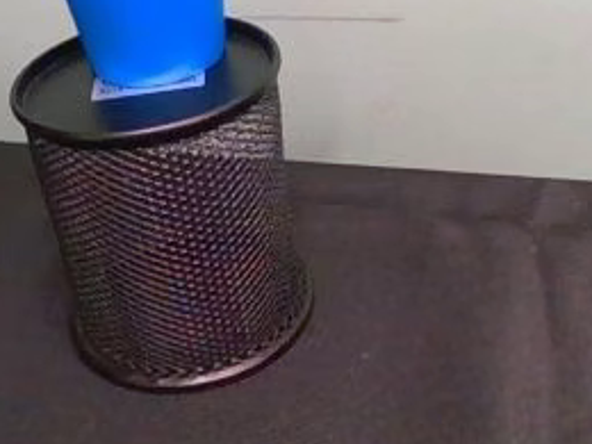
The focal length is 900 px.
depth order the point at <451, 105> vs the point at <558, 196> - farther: The point at <451, 105>.
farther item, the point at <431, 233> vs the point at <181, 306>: The point at <431, 233>.
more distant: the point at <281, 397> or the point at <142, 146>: The point at <281, 397>.
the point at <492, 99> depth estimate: 650 mm.
